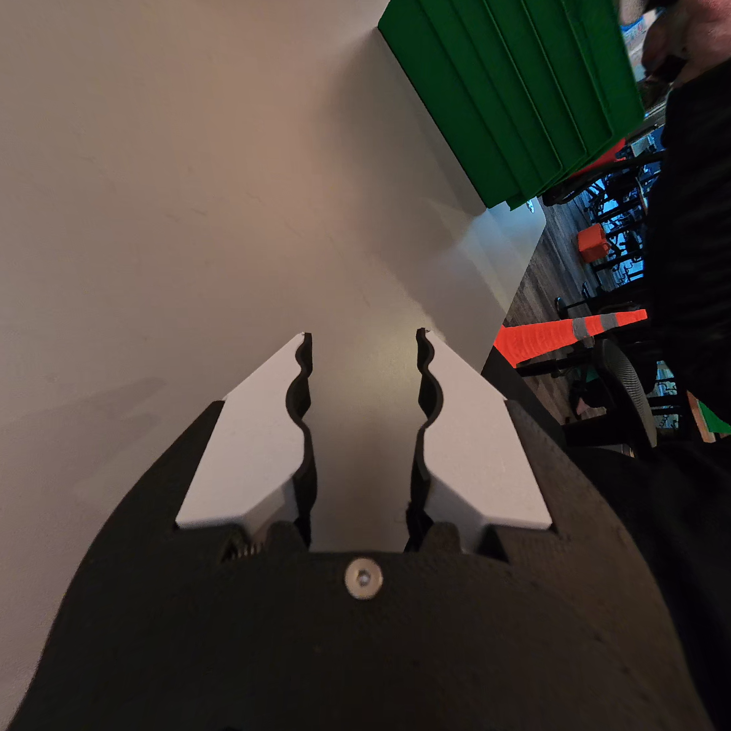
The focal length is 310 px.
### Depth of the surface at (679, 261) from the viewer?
Depth: 0.352 meters.

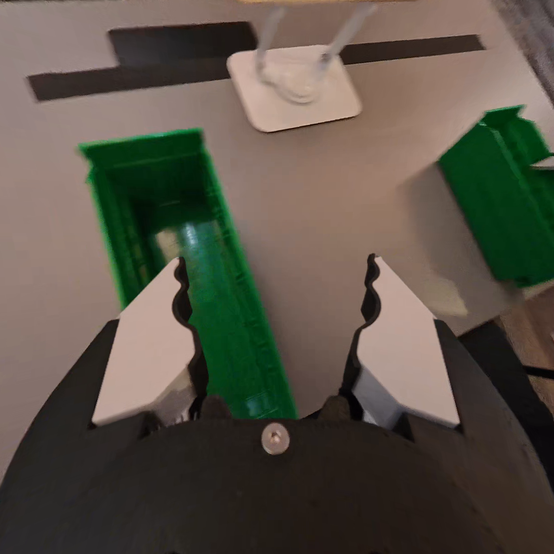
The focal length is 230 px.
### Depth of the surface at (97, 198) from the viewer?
Depth: 0.197 meters.

